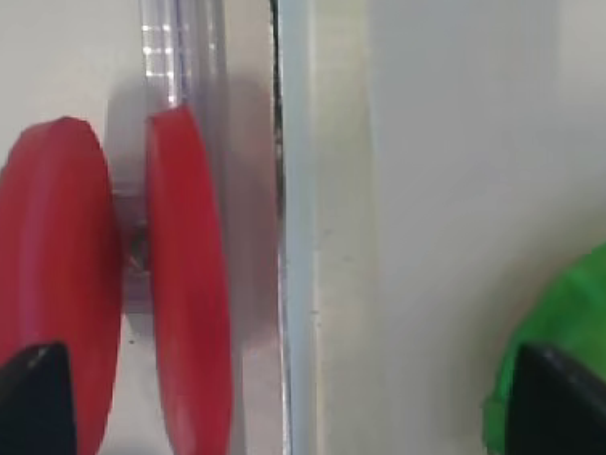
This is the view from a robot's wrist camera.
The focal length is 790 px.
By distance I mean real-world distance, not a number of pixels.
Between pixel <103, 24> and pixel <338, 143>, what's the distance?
7.2 centimeters
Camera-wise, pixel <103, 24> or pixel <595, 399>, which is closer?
pixel <595, 399>
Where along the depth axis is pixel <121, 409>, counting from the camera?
24.4 centimeters
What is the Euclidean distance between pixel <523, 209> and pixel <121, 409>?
13.4 centimeters
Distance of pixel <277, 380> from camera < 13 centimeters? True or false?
false
